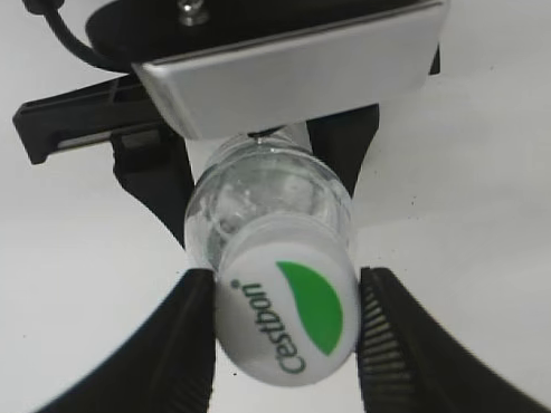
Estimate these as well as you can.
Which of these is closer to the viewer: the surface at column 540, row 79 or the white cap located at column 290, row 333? The white cap located at column 290, row 333 sits closer.
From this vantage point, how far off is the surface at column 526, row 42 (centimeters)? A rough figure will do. Looks like 28 cm.
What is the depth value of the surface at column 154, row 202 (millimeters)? 206 mm or so.
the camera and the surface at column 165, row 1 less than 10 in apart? yes
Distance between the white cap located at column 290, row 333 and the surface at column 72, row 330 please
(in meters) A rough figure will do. It's about 0.22 m.
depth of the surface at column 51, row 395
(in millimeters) The surface at column 51, row 395 sits about 307 mm away.
